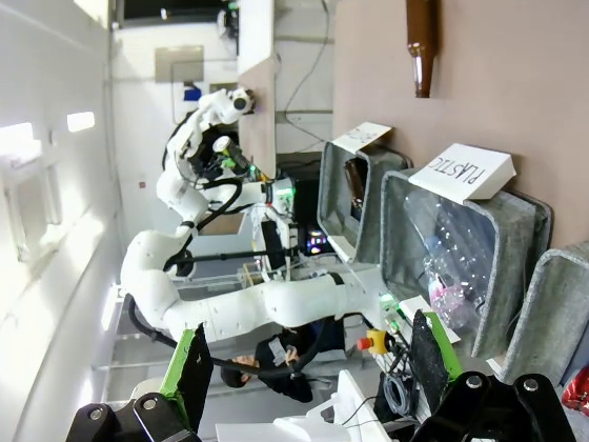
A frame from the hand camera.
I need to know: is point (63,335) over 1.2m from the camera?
Yes.
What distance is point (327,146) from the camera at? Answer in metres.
~0.94m.
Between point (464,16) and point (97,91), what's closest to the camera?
Point (464,16).
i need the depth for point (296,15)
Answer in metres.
~1.83m.
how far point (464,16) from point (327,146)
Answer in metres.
~0.50m.
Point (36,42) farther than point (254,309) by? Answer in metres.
~1.73m.
